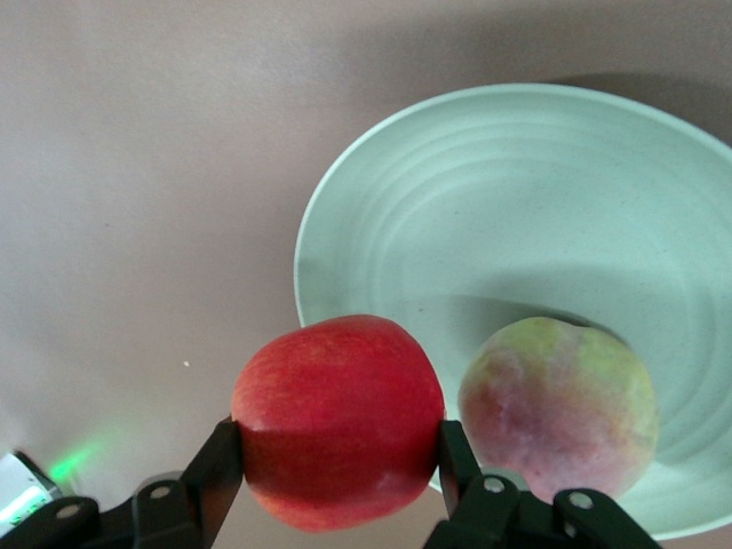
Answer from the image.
> How far away does the mint plate at (482, 219) sit from the point where this was shot (inches)?
It's 7.9 in away.
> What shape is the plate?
The plate is round.
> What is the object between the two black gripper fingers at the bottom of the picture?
It is a red apple.
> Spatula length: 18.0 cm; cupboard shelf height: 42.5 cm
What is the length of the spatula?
18.0 cm
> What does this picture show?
A black gripper holds a red fruit beside a pale green plate with a yellow-green and pinkish fruit on it.
